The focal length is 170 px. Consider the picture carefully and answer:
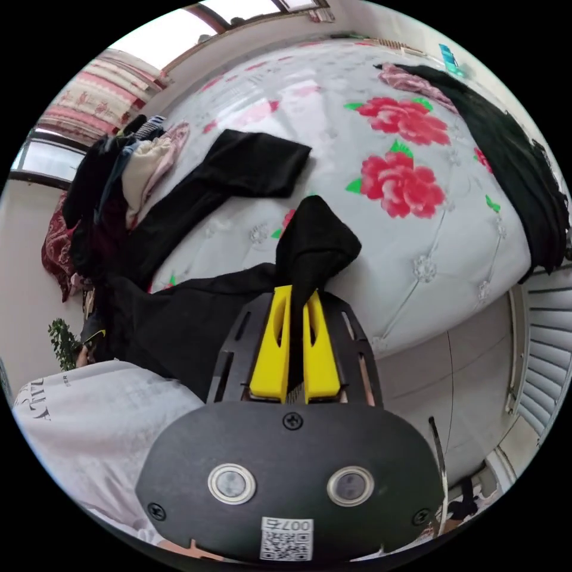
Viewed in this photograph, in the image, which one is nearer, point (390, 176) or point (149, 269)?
point (390, 176)

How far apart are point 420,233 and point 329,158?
220 mm

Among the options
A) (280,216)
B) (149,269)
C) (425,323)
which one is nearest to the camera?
(425,323)

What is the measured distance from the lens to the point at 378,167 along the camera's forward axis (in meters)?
0.229

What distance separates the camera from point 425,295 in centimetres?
19.7

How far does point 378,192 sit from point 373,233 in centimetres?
8.0

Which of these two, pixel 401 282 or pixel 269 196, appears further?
pixel 269 196

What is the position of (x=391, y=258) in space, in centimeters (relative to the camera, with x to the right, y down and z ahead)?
(15.5, -5.1, 22.0)

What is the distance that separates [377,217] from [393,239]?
0.143 feet

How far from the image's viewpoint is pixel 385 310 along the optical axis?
22.0 cm

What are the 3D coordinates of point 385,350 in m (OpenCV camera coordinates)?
(0.147, 0.086, 0.220)

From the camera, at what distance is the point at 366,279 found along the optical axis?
0.763 feet

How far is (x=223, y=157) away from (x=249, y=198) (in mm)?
111

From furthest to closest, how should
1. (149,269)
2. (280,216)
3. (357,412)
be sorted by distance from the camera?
(149,269) → (280,216) → (357,412)

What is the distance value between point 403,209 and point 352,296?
0.560 feet

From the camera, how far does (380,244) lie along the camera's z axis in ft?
0.747

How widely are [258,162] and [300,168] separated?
0.087 metres

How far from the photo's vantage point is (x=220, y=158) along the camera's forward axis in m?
0.267

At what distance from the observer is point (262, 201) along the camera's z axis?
0.305 meters

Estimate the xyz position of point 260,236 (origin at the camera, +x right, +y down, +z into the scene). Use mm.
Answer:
(-52, -105, 301)

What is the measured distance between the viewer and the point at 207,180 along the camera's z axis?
0.937 feet

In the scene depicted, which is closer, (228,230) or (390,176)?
(390,176)

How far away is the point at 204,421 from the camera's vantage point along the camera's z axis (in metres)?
0.043
